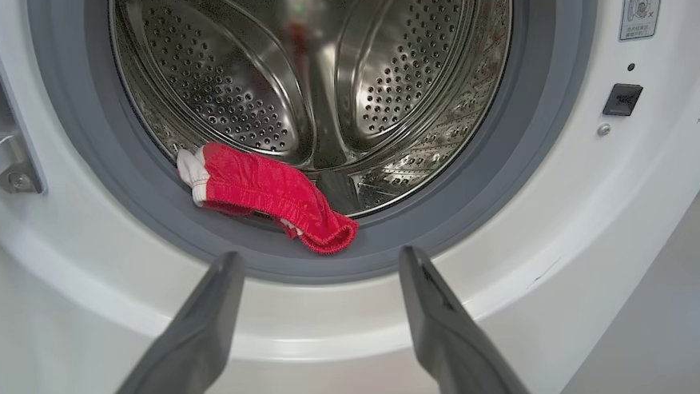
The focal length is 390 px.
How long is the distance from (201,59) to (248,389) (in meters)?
0.382

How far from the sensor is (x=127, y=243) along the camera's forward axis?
26.7cm

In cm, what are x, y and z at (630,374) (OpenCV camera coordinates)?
(42.7, 27.0, 60.0)

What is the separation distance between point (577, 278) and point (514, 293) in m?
0.054

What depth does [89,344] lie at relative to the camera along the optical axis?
0.961ft

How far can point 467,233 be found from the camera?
1.020 feet

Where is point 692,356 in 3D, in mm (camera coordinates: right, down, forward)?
(557, 259, 638)

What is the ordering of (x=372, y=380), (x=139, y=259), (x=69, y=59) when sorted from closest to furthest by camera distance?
(x=69, y=59) → (x=139, y=259) → (x=372, y=380)

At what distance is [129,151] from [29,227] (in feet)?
0.292

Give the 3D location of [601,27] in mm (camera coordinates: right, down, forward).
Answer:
(148, -100, 231)

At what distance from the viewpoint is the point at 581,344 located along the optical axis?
39.5 cm

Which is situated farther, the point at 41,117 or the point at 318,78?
the point at 318,78

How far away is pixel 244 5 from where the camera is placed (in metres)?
0.463

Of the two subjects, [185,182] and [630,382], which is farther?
[630,382]

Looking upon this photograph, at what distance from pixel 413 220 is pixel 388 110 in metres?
0.269

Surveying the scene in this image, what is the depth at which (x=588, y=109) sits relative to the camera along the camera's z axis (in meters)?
0.260

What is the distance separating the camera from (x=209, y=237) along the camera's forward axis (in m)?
0.276

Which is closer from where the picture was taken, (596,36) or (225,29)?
(596,36)

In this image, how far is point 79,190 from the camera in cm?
23.9

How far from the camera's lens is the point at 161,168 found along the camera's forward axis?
27.3cm

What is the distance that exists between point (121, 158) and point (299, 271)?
0.491ft

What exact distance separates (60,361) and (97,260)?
0.108 metres

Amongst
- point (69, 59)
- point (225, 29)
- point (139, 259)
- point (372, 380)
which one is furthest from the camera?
point (225, 29)
